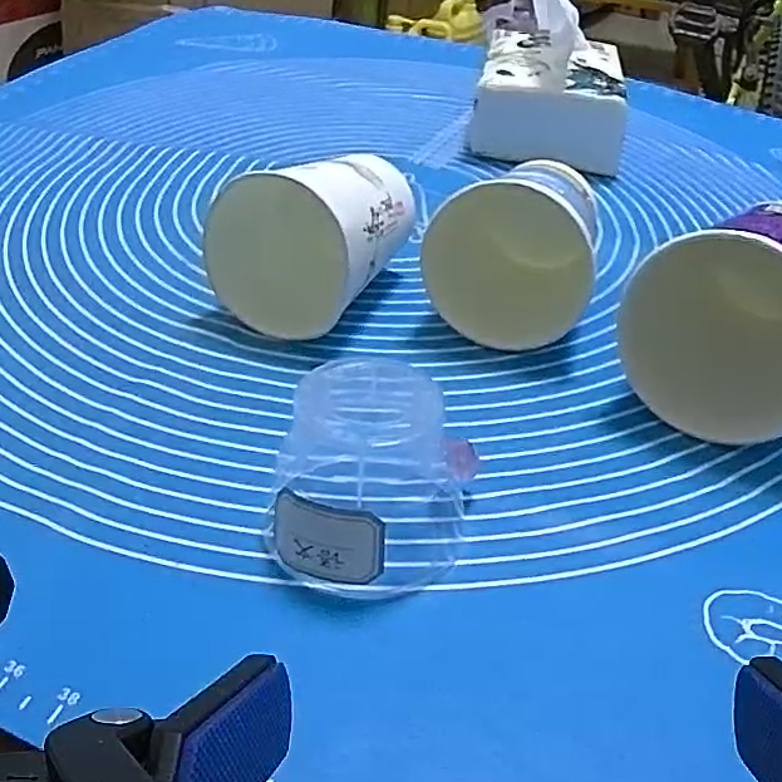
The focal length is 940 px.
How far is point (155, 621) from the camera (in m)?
0.25
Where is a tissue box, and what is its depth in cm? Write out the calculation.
Location: (540, 106)
Edges: (477, 89), (627, 111)
Size in the image = sqrt((627 - 477)^2 + (111 - 89)^2) = 152 px
True size ≈ 8.7 cm
Distance from the camera = focal length * true size / size in the image = 940 * 8.7 / 152 = 53.8 cm
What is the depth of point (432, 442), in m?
0.26
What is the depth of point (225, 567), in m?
0.27
